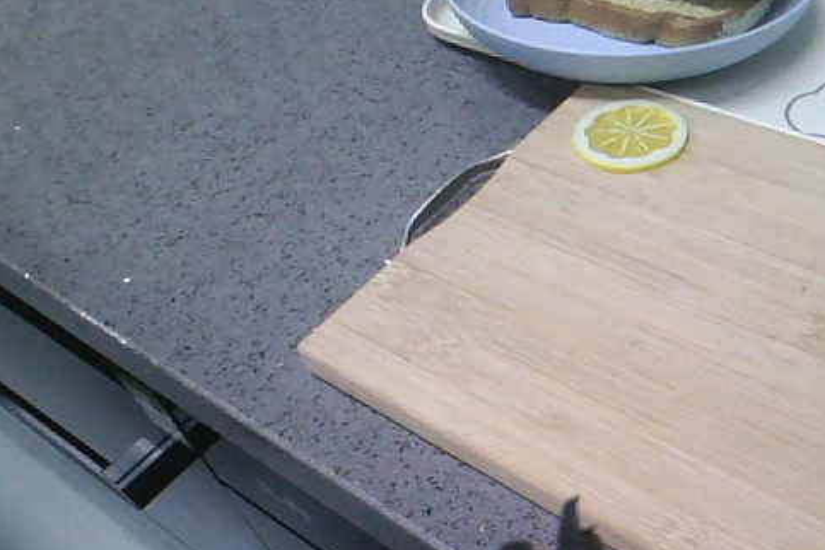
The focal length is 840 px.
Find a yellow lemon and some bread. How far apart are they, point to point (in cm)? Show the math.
Yellow lemon: at (632, 135), depth ~ 43.5 cm
Bread: at (605, 12), depth ~ 49.1 cm
Gap in the image plane ~ 8.7 cm
Depth gap = 49.1 - 43.5 = 5.6 cm
Straight-line distance = sqrt(gap in the image plane**2 + depth gap**2) = sqrt(8.7**2 + 5.6**2) = 10.3 cm
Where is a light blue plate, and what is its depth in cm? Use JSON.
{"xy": [608, 55], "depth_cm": 44.4}
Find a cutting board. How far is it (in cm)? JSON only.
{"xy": [795, 359], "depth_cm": 33.9}
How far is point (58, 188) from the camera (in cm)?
47.9
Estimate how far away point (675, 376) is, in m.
0.34
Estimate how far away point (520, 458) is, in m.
0.32
